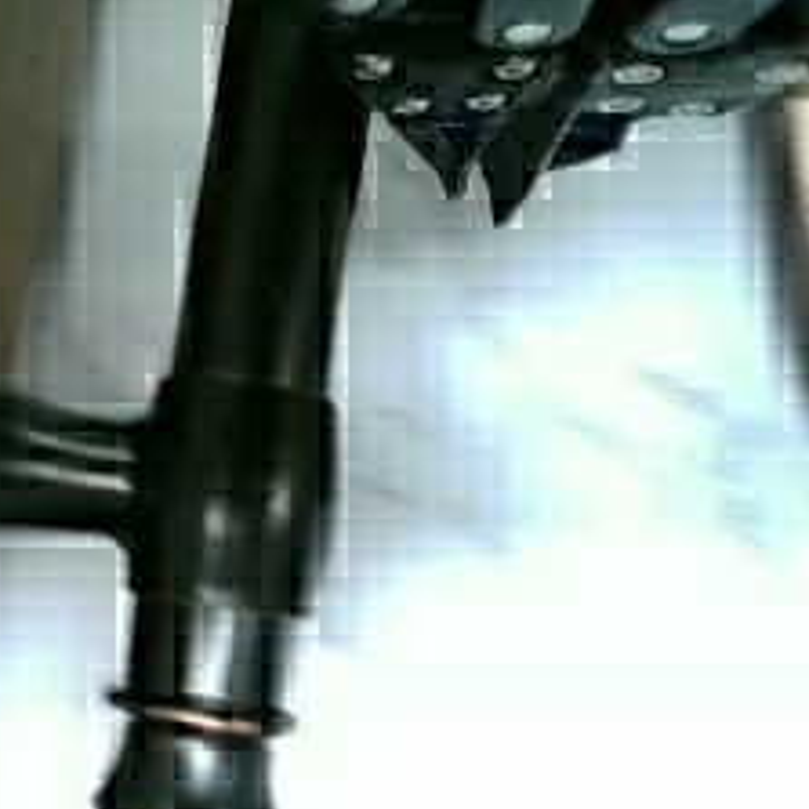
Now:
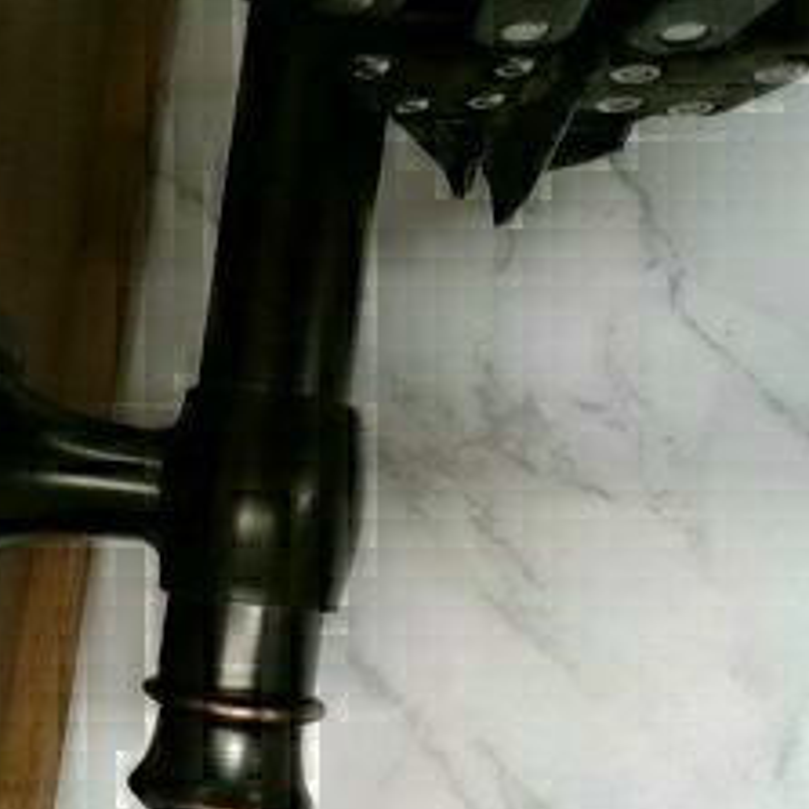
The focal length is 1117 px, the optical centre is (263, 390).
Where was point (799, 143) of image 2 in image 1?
[615, 174]
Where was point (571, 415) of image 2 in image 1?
[388, 428]
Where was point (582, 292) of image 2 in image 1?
[403, 308]
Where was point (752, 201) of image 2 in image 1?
[568, 227]
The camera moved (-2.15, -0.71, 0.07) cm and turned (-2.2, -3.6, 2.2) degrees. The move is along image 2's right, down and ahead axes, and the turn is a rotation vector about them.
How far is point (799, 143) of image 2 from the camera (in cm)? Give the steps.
Match in image 1: (615, 174)
Lens distortion: small
Without the rotation = (615, 174) rotated by (2.2, 3.6, -2.2) degrees = (687, 109)
Disparity in x = 687 - 799 = -112 px
Pixels from centre = 687 - 263 = 424 px
Depth = (focal length × move right - pixels from centre × move ahead) / disparity = (1117 × (-2.15) - 424 × 0.07) / (-112) = (-2401.55 - 29.68) / (-112) = -2431.23 / (-112) = 21.7 cm
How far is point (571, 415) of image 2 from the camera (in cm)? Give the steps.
Match in image 1: (388, 428)
Lens distortion: small
Without the rotation = (388, 428) rotated by (2.2, 3.6, -2.2) degrees = (460, 379)
Disparity in x = 460 - 571 = -111 px
Pixels from centre = 460 - 263 = 197 px
Depth = (focal length × move right - pixels from centre × move ahead) / disparity = (1117 × (-2.15) - 197 × 0.07) / (-111) = (-2401.55 - 13.79) / (-111) = -2415.34 / (-111) = 21.8 cm
